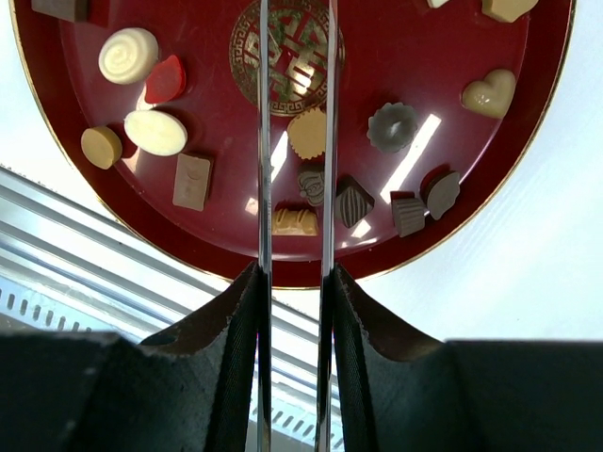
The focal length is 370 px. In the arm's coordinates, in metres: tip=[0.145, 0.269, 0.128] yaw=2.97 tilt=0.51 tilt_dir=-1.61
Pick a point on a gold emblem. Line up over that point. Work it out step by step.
Gold emblem: at (298, 23)
Going straight down, the gripper lands at: (310, 199)
Offset right in the picture: about -0.009 m
Offset up in the picture: about 0.104 m
Picture right, in the arm's axes = (cos(yaw), sin(yaw)) = (cos(2.97), sin(2.97)) = (-0.985, 0.171)
Picture up, in the arm's axes = (-sin(yaw), cos(yaw)) = (-0.171, -0.985)
Move = offset right * picture right + offset up * picture up = -0.009 * (-0.985, 0.171) + 0.104 * (-0.171, -0.985) = (-0.009, -0.104) m
Goal = tip + move = (0.145, 0.269) + (-0.009, -0.104) = (0.136, 0.165) m
Distance to move = sqrt((-0.009)^2 + (-0.104)^2) = 0.104 m
Lined up already (within 0.02 m)? 0.104 >= 0.02, so no
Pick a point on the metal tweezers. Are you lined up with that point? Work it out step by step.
Metal tweezers: at (265, 256)
Going straight down, the gripper lands at: (310, 199)
Offset right in the picture: about -0.011 m
Offset up in the picture: about 0.009 m (as if seen from straight overhead; perspective puts the point's pixel below the landing spot)
Picture right, in the arm's axes = (cos(yaw), sin(yaw)) = (cos(2.97), sin(2.97)) = (-0.985, 0.171)
Picture up, in the arm's axes = (-sin(yaw), cos(yaw)) = (-0.171, -0.985)
Move = offset right * picture right + offset up * picture up = -0.011 * (-0.985, 0.171) + 0.009 * (-0.171, -0.985) = (0.009, -0.011) m
Goal = tip + move = (0.145, 0.269) + (0.009, -0.011) = (0.154, 0.258) m
Distance to move = sqrt(0.009^2 + (-0.011)^2) = 0.014 m
Lined up (within 0.02 m)? 0.014 < 0.02, so yes
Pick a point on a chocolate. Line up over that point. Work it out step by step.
Chocolate: at (193, 171)
Going straight down, the gripper lands at: (310, 199)
Offset right in the picture: about -0.075 m
Offset up in the picture: about 0.016 m
Picture right, in the arm's axes = (cos(yaw), sin(yaw)) = (cos(2.97), sin(2.97)) = (-0.985, 0.171)
Picture up, in the arm's axes = (-sin(yaw), cos(yaw)) = (-0.171, -0.985)
Move = offset right * picture right + offset up * picture up = -0.075 * (-0.985, 0.171) + 0.016 * (-0.171, -0.985) = (0.071, -0.029) m
Goal = tip + move = (0.145, 0.269) + (0.071, -0.029) = (0.216, 0.240) m
Distance to move = sqrt(0.071^2 + (-0.029)^2) = 0.077 m
Lined up already (within 0.02 m)? 0.077 >= 0.02, so no
